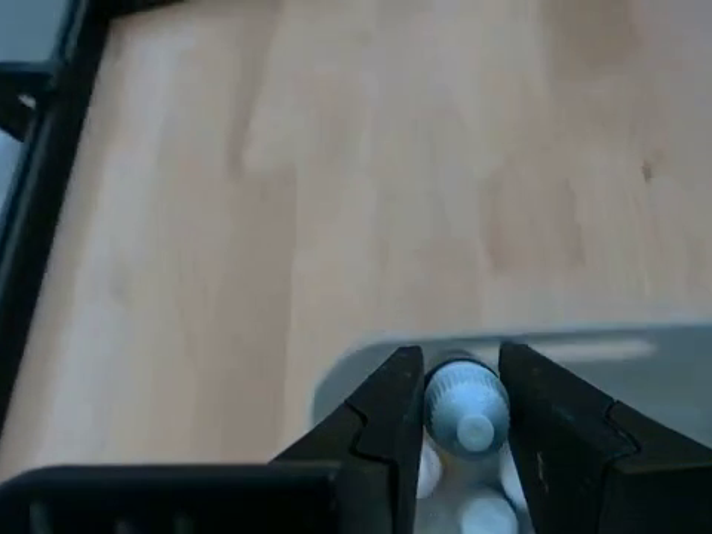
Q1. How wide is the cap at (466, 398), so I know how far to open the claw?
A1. 1.5 centimeters

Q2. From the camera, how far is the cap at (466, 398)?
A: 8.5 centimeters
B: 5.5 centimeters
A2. A

